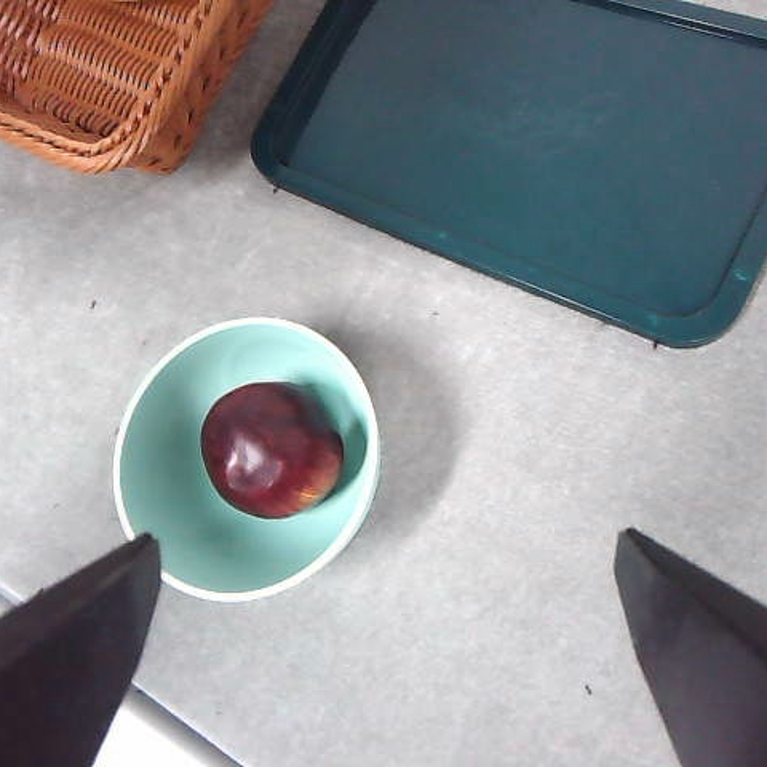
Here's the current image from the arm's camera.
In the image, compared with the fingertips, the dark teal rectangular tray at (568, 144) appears higher.
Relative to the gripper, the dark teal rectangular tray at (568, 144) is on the right.
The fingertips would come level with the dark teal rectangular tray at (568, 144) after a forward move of 273 mm.
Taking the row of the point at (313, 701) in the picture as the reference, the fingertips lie above it.
